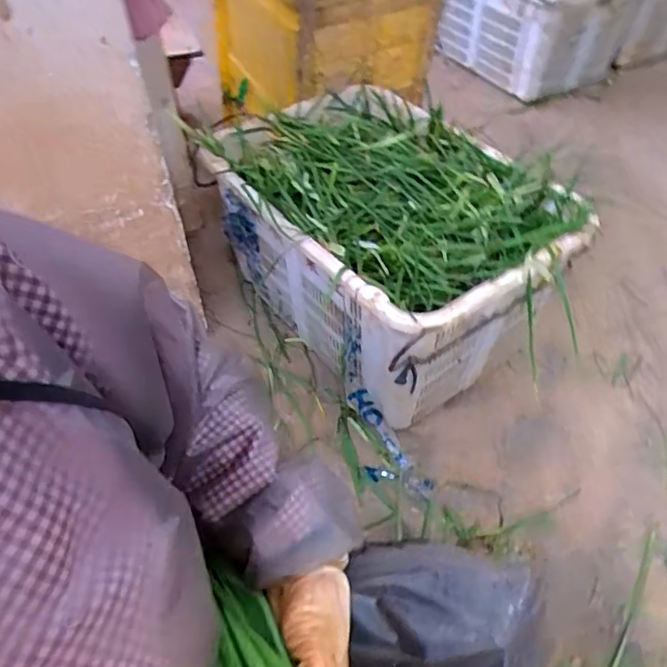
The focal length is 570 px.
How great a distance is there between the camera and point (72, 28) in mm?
764

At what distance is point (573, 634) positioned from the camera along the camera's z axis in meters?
0.892

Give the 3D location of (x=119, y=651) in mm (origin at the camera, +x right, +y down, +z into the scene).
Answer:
(-92, 136, 244)

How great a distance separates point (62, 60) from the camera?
79.6cm

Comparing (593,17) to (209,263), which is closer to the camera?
(209,263)

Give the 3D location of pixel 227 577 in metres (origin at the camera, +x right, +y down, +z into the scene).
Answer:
(-0.074, 0.171, 0.400)

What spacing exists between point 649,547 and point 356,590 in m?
0.771

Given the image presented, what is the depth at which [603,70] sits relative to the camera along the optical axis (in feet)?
6.959

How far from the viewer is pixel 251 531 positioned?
1.291ft

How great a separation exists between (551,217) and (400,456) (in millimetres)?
529

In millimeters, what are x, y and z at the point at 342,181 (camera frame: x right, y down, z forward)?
(17, -282, 1059)

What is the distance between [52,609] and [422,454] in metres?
0.896

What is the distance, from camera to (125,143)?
0.915 meters

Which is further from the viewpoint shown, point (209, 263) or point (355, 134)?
point (209, 263)

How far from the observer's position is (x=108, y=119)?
0.879m

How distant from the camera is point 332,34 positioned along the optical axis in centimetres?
116.1

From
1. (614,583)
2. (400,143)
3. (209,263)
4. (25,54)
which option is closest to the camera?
(25,54)

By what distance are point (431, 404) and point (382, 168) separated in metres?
0.464

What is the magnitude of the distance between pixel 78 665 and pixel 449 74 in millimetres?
2110

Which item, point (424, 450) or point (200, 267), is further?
point (200, 267)

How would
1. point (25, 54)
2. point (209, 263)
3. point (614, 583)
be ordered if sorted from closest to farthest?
1. point (25, 54)
2. point (614, 583)
3. point (209, 263)

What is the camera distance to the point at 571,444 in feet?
3.604

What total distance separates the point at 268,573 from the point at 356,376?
2.293 ft
